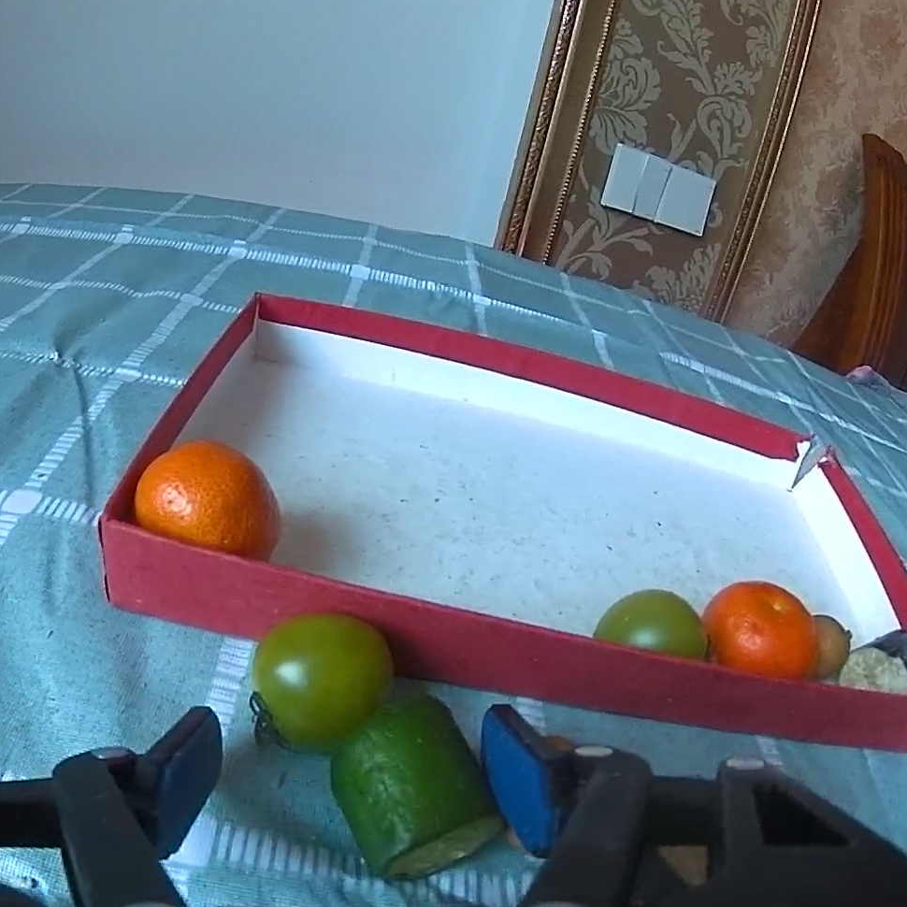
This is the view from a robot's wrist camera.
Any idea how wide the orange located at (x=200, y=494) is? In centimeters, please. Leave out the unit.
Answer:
4.0
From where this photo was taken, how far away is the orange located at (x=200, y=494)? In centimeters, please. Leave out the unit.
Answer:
18.2
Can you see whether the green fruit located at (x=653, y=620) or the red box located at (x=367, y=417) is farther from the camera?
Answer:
red box
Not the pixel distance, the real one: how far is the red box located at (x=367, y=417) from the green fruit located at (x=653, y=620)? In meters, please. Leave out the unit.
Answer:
0.160
